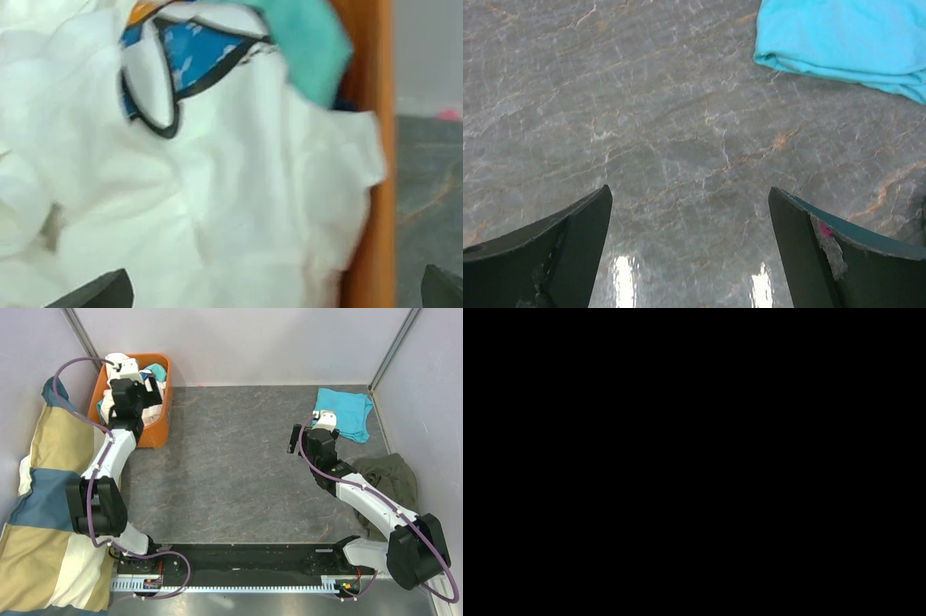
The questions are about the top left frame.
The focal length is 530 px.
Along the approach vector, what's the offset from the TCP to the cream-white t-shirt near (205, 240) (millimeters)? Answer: 85 millimeters forward.
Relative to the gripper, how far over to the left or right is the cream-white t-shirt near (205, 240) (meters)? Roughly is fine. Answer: Around 0.04 meters to the left.
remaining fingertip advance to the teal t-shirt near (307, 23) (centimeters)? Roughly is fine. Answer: 22 centimeters or so.
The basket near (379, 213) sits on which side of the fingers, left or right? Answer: I'm going with right.
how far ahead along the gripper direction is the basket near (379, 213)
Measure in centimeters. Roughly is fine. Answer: Close to 8 centimeters.
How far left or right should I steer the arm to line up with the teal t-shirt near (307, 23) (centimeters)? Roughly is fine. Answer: My estimate is 2 centimeters to the right.
